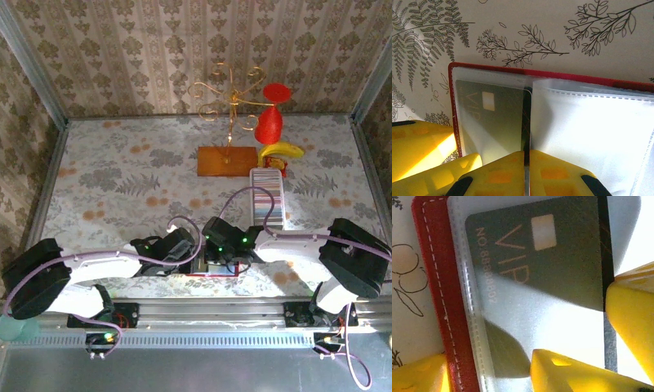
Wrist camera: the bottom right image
How far are the gripper fingertips from the red card holder located at (x=435, y=275)? A rough figure will do. Tell me briefly.
About 4cm straight-line.
Could you estimate how far the dark VIP credit card located at (x=558, y=253) is from the camera? A rough figure will do. Tell me briefly.
I'd estimate 9cm.
what's the in-plane offset to the dark VIP credit card located at (x=558, y=253) from the tool tip's line
A rough figure will do. Tell me briefly.
Jog 2cm right and 4cm up.
